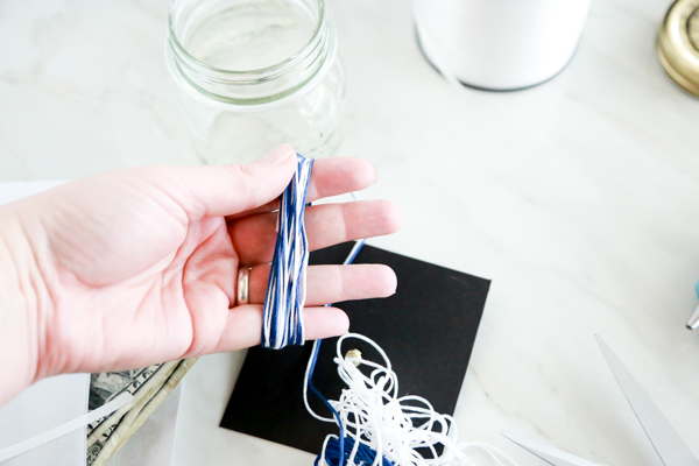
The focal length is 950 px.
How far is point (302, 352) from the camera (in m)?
0.459
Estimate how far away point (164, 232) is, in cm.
40.4
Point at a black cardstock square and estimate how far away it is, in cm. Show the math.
Pixel: (390, 323)
Endpoints: (220, 425), (488, 286)
Apparent span = √((488 - 220)² + (425 - 286)²) = 302 px
Physical span ≈ 14.5 cm
Depth = focal length × physical span / apparent span = 950 × 14.5 / 302 = 45.6 cm
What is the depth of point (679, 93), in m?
0.515
